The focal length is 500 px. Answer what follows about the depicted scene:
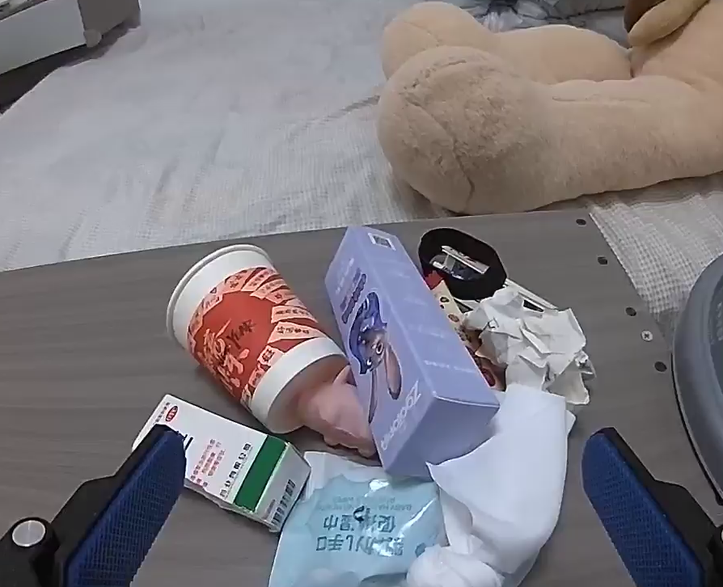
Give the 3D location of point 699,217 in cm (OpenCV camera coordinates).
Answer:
(43.1, -9.8, 52.2)

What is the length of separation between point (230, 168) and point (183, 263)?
33.2 cm

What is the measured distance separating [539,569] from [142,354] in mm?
260

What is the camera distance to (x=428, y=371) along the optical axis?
0.182m

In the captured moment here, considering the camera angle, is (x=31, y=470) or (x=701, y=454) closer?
(x=701, y=454)

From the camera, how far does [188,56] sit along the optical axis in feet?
3.662

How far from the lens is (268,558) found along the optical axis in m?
0.203

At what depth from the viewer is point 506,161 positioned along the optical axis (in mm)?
437

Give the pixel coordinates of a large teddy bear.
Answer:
(668,74)

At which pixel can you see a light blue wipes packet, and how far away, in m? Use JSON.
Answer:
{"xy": [357, 539], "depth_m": 0.185}

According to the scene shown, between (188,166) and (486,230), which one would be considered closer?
(486,230)

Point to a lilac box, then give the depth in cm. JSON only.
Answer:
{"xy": [405, 353], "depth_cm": 19.6}

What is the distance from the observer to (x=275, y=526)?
0.195 meters

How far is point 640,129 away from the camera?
494 millimetres

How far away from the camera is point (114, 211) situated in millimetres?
606

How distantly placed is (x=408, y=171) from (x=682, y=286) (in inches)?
12.95

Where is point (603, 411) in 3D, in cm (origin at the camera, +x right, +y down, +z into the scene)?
(13.1, 6.4, 24.2)

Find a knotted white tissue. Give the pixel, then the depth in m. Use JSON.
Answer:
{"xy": [490, 519], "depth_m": 0.159}

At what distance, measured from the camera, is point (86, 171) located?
69.9 cm

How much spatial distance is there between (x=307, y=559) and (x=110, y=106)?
1.024 metres

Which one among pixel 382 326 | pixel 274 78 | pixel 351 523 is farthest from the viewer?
pixel 274 78
